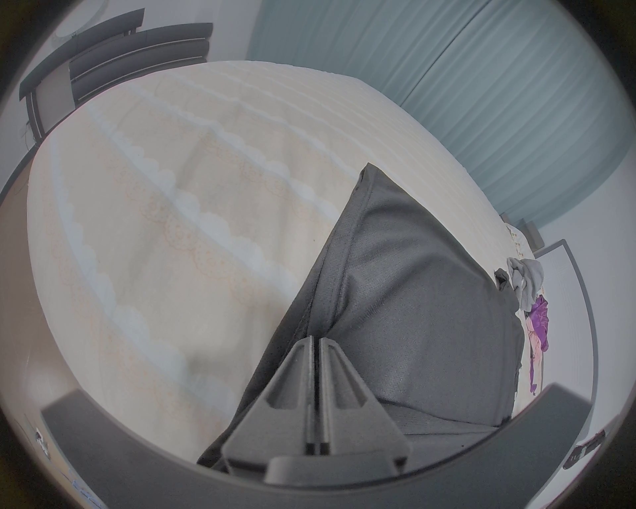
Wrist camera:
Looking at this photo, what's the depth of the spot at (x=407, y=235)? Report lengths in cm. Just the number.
17.5
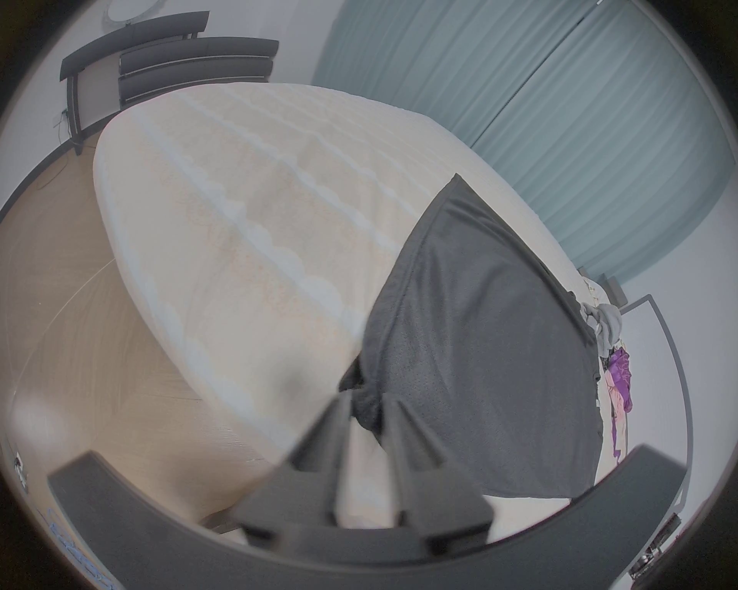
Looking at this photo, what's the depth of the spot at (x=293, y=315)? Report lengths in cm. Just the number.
10.7
